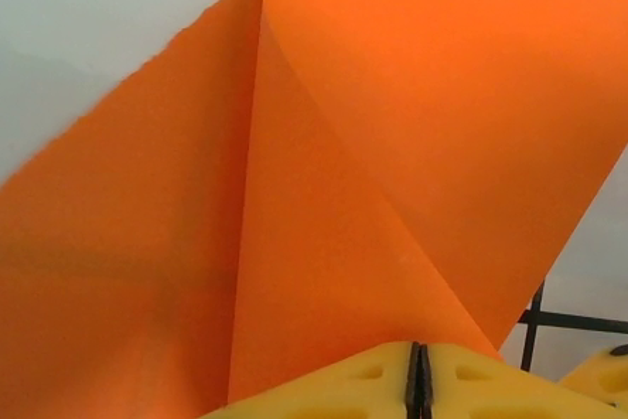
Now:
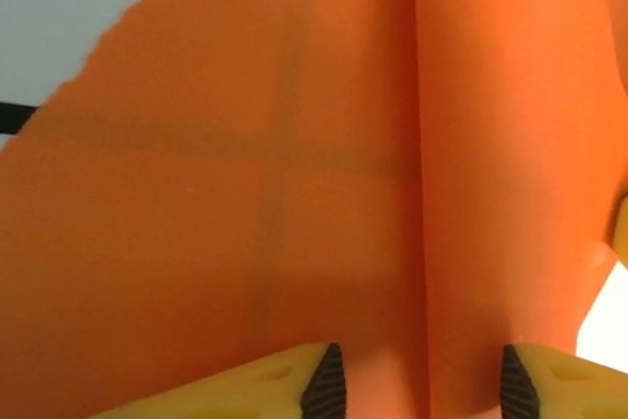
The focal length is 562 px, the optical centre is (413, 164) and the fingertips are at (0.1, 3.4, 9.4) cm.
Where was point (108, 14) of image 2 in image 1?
[16, 159]
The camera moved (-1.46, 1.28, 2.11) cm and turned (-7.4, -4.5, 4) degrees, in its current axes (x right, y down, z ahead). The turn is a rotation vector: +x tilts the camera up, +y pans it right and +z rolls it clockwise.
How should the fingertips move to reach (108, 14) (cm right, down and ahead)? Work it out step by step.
Same point in image 1: (16, 159)
Lens distortion: small
With the camera's turn undone = (16, 159) rotated by (7.4, 4.5, -4) degrees = (75, 113)
Disparity in y = 113 − 14 = 99 px
Pixels from centre = 113 − 164 = -51 px
Depth = (focal length × move down − pixels from centre × move ahead) ÷ disparity = (562 × 1.28 − (-51) × 2.11) ÷ 99 = (719.36 − (-107.61)) ÷ 99 = 826.97 ÷ 99 = 8.4 cm
Right of the camera = (x − centre x) × depth ÷ focal length = (108 − 413) × 8.4 ÷ 562 = -4.6 cm
Down from the camera = (y − centre y) × depth ÷ focal length = (14 − 164) × 8.4 ÷ 562 = -2.2 cm
From the fingertips = (right, down, depth) − fingertips = (-4.6, -2.2, 8.4) − (0.1, 3.4, 9.4) = (-4.7, -5.6, -1.0) cm
Between the fingers? no
